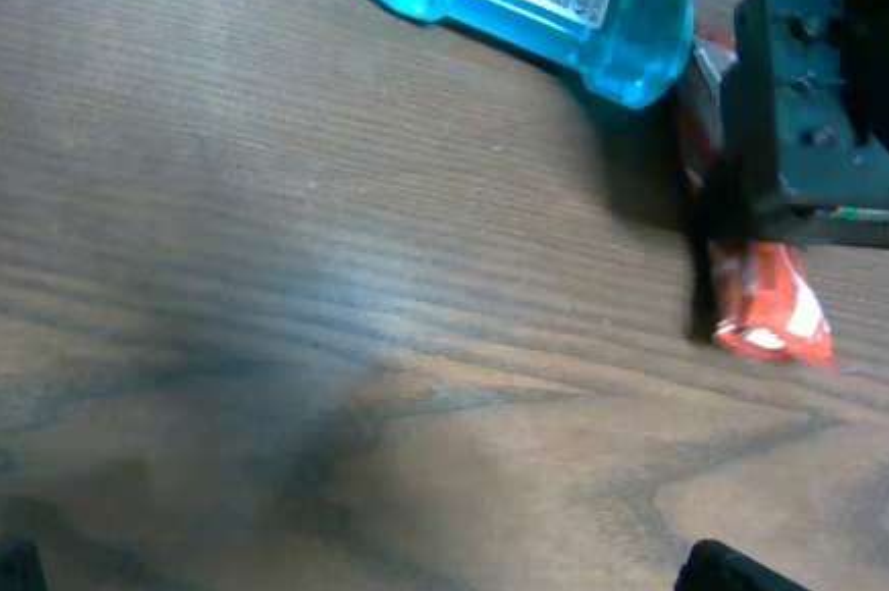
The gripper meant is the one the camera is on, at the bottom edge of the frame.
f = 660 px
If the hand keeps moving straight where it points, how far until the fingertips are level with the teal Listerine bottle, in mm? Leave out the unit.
208

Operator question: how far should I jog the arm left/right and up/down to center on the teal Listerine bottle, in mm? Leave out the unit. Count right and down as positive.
[+96, -71]

